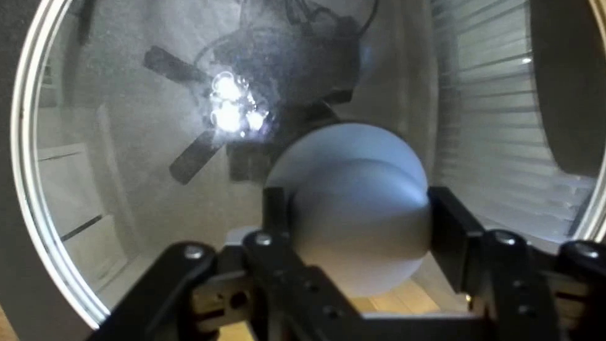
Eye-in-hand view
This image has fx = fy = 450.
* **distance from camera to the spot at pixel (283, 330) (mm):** 94
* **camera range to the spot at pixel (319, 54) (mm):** 220
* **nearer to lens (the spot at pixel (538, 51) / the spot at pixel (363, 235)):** spot at pixel (363, 235)
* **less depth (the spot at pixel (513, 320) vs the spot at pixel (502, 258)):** spot at pixel (513, 320)
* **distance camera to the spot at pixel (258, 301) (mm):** 119
